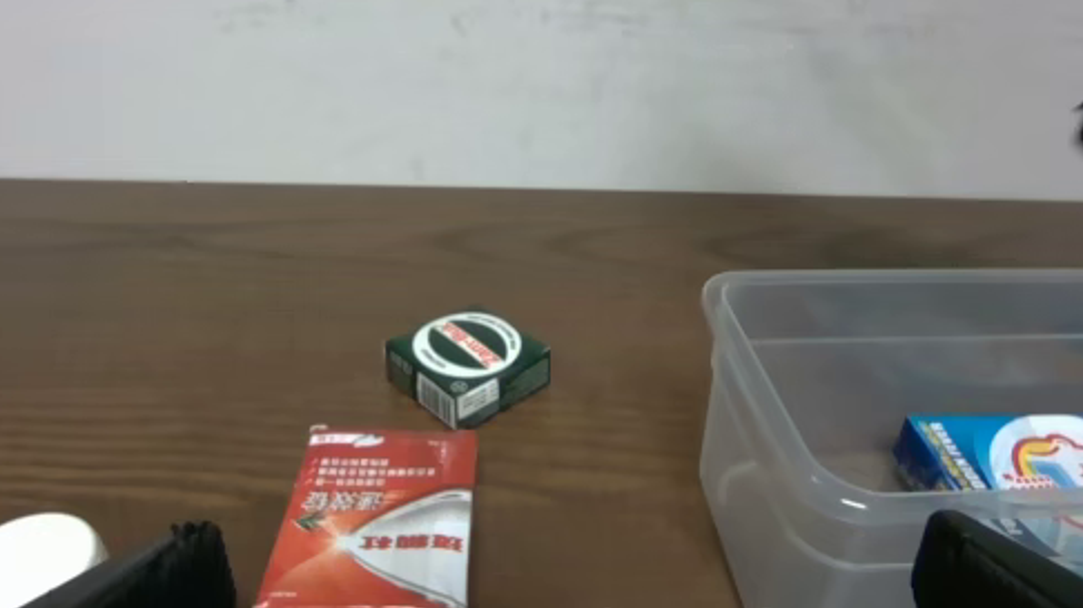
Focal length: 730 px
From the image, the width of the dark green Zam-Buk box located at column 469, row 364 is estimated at 68mm.
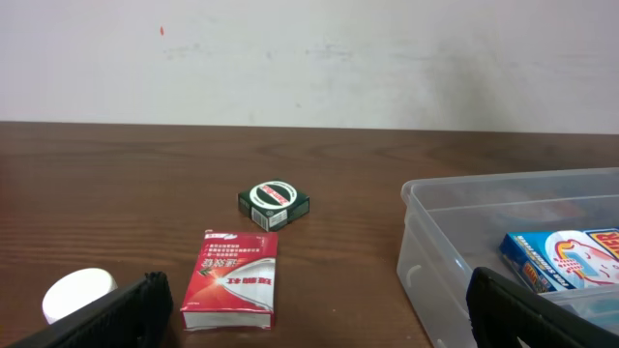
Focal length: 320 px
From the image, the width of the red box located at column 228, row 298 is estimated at 69mm.
